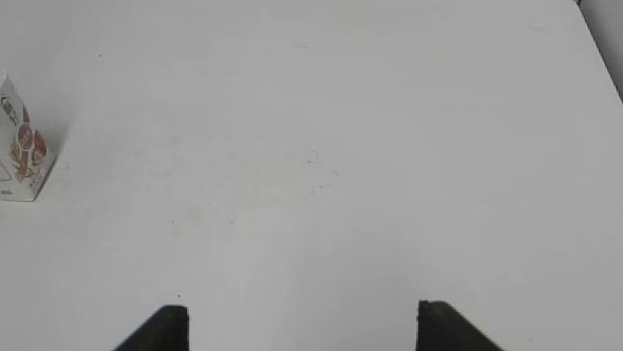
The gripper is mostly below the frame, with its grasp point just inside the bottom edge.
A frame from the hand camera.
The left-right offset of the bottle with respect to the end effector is 23 cm to the left.
